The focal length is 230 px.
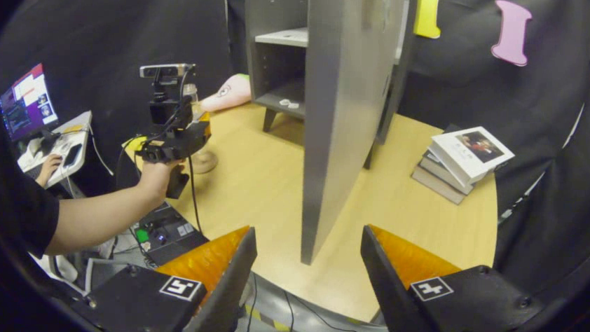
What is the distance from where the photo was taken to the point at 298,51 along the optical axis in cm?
65.3

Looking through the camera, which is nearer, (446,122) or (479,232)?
(479,232)

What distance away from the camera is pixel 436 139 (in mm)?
492

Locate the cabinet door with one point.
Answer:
[348, 69]

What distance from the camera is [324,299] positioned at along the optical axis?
1.115 feet

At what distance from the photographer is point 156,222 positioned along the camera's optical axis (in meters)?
0.655

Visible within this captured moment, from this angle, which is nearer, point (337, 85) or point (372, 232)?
point (337, 85)

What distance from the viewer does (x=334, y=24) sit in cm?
6.8

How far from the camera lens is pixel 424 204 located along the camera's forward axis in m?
0.483

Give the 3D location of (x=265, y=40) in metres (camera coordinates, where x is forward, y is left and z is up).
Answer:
(0.494, 0.083, 0.366)

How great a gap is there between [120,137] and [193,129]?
960 millimetres

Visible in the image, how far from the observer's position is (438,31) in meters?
0.521

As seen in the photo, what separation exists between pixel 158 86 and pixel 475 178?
0.689 metres

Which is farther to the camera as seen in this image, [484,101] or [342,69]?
[484,101]

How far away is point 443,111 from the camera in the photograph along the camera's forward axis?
70.8 centimetres

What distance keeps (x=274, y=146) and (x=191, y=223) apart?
338mm

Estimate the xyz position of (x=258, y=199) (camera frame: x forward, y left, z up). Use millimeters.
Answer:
(519, 87, -90)

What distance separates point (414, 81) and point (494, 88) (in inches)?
13.08
